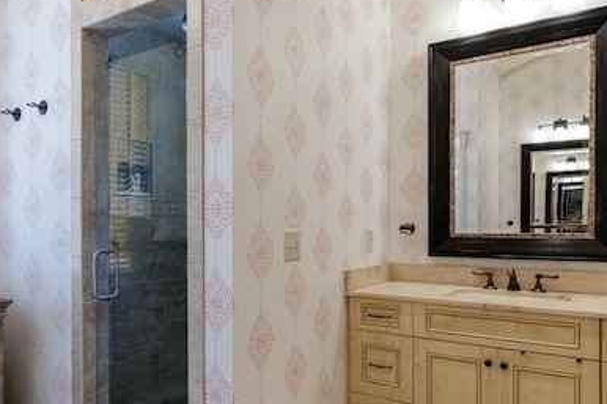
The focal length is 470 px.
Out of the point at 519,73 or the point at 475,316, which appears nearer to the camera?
the point at 475,316

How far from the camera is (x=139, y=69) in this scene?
9.98ft

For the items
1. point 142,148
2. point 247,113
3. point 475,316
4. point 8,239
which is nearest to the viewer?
point 247,113

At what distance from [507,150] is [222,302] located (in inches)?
70.4

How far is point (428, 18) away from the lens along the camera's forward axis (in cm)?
281

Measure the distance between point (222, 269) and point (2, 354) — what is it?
53.0 inches

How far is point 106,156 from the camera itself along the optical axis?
227 cm

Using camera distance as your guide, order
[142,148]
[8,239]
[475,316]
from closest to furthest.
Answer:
[475,316]
[8,239]
[142,148]

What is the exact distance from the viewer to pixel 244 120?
1713 millimetres

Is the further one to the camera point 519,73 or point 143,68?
point 143,68

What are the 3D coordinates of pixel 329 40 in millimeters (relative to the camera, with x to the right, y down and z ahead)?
(118, -764, 2287)

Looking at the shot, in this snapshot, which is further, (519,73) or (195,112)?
(519,73)

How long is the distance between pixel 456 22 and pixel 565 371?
74.5 inches

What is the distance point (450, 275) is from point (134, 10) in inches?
82.3

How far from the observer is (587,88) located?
2381mm

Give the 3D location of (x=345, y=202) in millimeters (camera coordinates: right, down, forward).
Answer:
(208, 6, 2393)

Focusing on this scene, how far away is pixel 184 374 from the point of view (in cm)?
317

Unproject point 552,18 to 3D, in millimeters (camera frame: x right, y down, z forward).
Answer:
(1241, -911, 2460)

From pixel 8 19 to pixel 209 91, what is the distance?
1.59 meters

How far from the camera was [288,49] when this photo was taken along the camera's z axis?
1981mm

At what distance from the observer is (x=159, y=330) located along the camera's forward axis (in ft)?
10.2

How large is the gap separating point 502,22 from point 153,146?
2.21 metres

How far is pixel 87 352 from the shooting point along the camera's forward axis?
2090 millimetres
